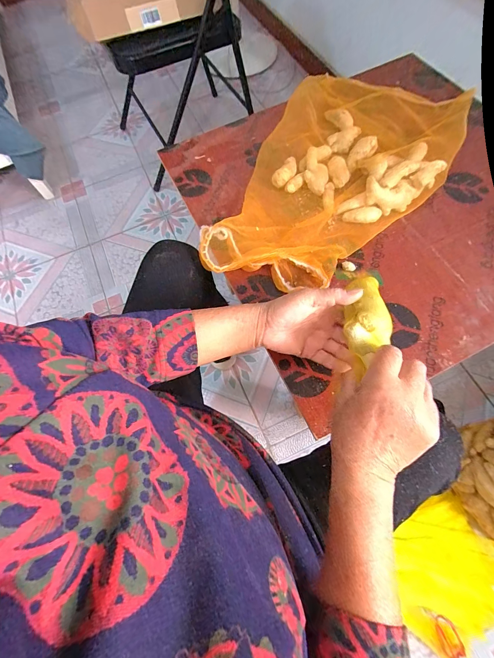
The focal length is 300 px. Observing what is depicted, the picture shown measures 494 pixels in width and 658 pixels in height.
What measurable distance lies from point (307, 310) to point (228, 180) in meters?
0.362

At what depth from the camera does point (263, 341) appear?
354 millimetres

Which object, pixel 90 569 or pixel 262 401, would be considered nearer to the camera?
pixel 90 569

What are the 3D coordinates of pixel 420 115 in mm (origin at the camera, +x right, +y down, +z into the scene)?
(353, -435, 602)

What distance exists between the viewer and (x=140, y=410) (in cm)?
21.4

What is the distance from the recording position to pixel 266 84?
1.652 metres

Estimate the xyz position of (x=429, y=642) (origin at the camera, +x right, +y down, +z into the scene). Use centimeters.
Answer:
(40.4, 69.6, 65.5)

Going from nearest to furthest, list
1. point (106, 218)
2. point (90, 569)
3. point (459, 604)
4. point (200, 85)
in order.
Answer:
1. point (90, 569)
2. point (459, 604)
3. point (106, 218)
4. point (200, 85)

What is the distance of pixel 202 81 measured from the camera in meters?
1.446

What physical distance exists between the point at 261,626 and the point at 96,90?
2.204 meters

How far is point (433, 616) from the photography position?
2.175ft

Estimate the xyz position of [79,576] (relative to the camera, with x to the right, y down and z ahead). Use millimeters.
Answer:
(-84, 125, 148)

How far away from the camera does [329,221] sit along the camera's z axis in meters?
0.503

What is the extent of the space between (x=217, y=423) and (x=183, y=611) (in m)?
0.242

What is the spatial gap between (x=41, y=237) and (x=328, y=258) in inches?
46.93

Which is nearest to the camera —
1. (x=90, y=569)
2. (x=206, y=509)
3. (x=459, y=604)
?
(x=90, y=569)

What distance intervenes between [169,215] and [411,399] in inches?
44.27

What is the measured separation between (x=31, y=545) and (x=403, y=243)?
55.7cm

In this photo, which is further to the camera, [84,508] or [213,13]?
[213,13]

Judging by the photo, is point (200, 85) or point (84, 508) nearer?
point (84, 508)

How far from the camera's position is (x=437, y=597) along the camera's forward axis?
664 mm

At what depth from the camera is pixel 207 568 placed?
16.3 centimetres

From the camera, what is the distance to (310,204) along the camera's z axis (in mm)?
516
